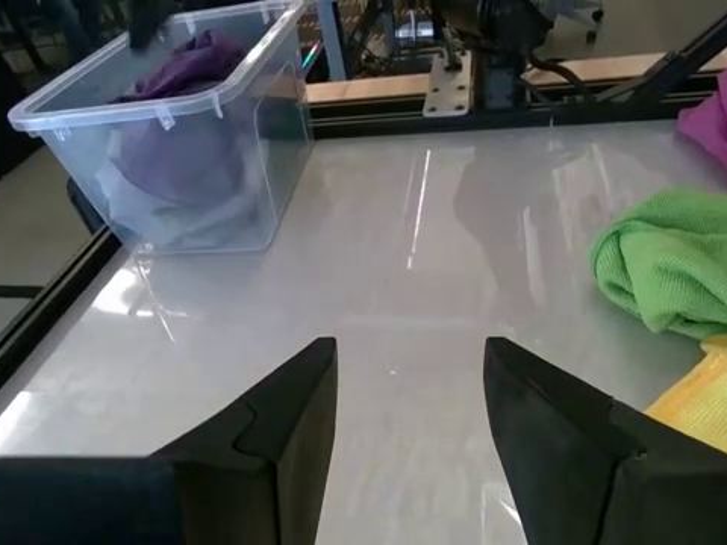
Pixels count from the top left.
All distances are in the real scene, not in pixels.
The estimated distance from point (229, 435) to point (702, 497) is 5 centimetres.
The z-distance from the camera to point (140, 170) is 39 centimetres.
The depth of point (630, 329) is 31 centimetres.
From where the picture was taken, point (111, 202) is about 42 centimetres away.
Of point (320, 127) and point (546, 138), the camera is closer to point (546, 138).
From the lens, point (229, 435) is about 6 centimetres away.
